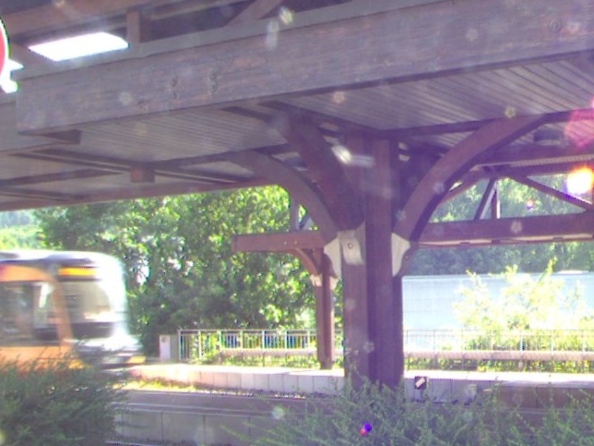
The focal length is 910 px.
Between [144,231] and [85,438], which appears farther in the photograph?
[144,231]

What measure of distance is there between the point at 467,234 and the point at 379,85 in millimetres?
15431

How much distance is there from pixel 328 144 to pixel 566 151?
2.29 m

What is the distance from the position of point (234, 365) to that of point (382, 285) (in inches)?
789

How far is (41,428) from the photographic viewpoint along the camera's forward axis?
20.1 ft

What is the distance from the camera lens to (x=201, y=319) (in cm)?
3358

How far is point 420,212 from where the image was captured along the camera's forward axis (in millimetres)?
7011

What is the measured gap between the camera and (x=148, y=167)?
8681mm

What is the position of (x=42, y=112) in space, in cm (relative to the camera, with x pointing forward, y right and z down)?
(659, -168, -70)

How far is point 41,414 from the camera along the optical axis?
618 centimetres

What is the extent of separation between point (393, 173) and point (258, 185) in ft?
9.08

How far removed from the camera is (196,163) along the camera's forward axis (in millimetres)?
8756

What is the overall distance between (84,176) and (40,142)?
2.49 metres

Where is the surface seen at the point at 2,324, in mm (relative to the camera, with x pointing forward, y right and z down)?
(23576, -7100, 2444)

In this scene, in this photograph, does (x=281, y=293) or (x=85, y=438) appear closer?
(x=85, y=438)

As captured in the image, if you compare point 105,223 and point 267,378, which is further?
point 105,223

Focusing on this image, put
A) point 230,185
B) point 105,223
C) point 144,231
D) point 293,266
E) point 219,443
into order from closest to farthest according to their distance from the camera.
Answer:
point 230,185 → point 219,443 → point 293,266 → point 105,223 → point 144,231

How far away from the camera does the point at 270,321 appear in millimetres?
29978

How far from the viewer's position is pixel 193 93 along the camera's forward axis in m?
5.79

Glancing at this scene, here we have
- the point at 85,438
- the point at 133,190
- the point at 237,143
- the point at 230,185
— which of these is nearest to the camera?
the point at 85,438

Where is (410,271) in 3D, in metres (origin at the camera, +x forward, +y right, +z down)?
(7.18, 0.92, 0.37)

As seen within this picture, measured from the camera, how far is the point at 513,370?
22042mm

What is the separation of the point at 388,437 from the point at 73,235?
3522 cm
